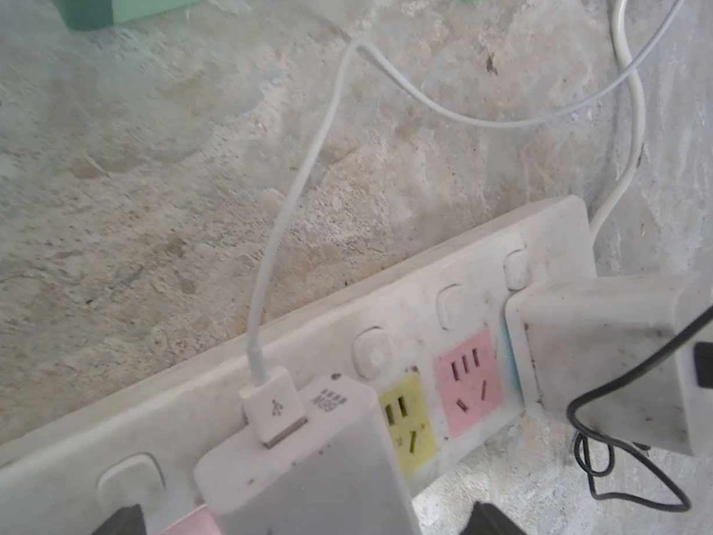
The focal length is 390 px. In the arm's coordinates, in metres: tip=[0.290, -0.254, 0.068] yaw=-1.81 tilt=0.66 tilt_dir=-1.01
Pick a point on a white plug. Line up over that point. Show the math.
White plug: pixel (312, 505)
Where the gripper would land: (309, 517)
Offset right in the image ≈ -0.001 m
Offset up in the image ≈ 0.005 m
Image right, in the arm's axes = (cos(yaw), sin(yaw)) = (cos(-1.81), sin(-1.81)) = (-0.237, -0.972)
Image up, in the arm's axes = (-sin(yaw), cos(yaw)) = (0.972, -0.237)
Move = offset right · image right + offset up · image up = -0.001 · (-0.237, -0.972) + 0.005 · (0.972, -0.237) = (0.005, 0.000) m
New position = tip + move = (0.290, -0.254) + (0.005, 0.000) = (0.295, -0.254) m
Distance to move = √(0.005² + 0.000²) = 0.005 m
Lined up to begin with (within 0.02 m)? 0.005 < 0.02, so yes
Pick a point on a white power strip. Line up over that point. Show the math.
White power strip: pixel (401, 293)
Where the gripper would land: (309, 517)
Offset right in the image ≈ 0.050 m
Offset up in the image ≈ 0.050 m
Image right, in the arm's axes = (cos(yaw), sin(yaw)) = (cos(-1.81), sin(-1.81)) = (-0.237, -0.972)
Image up, in the arm's axes = (-sin(yaw), cos(yaw)) = (0.972, -0.237)
Move = offset right · image right + offset up · image up = 0.050 · (-0.237, -0.972) + 0.050 · (0.972, -0.237) = (0.037, -0.060) m
New position = tip + move = (0.290, -0.254) + (0.037, -0.060) = (0.327, -0.314) m
Distance to move = √(0.037² + (-0.060)²) = 0.070 m
Lined up to begin with (within 0.02 m)? 0.070 ≥ 0.02, so no
